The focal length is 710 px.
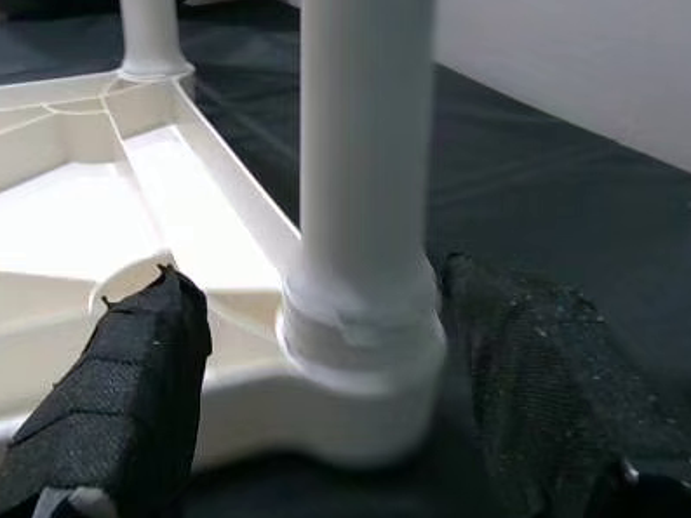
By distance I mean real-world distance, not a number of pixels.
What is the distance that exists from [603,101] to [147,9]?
32.1 centimetres

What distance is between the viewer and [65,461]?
63mm

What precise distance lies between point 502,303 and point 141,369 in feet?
0.141

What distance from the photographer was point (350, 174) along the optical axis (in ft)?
0.580

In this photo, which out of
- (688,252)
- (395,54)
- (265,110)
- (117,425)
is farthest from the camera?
(265,110)

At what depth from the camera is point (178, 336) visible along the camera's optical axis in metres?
0.084

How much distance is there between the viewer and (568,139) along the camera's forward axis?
482 mm

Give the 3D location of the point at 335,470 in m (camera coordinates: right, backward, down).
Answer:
(-0.003, -0.201, 0.059)

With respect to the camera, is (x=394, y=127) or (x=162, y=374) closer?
(x=162, y=374)

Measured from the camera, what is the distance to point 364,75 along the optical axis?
16.7 cm

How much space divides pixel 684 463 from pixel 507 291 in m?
0.030

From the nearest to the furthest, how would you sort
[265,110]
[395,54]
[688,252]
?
[395,54], [688,252], [265,110]

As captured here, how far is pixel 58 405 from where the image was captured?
0.228ft

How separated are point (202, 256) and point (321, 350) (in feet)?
0.359

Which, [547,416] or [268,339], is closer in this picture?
[547,416]

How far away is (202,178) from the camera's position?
0.369 m

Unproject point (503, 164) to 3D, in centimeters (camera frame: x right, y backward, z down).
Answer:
(9.5, -43.4, -5.7)

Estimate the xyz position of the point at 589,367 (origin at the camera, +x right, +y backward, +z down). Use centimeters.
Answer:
(2.4, -7.4, 1.1)

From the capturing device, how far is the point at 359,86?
0.168 meters

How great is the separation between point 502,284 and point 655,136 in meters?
0.436

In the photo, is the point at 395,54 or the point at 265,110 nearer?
the point at 395,54

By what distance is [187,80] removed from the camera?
472 mm

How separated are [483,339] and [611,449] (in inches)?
1.06
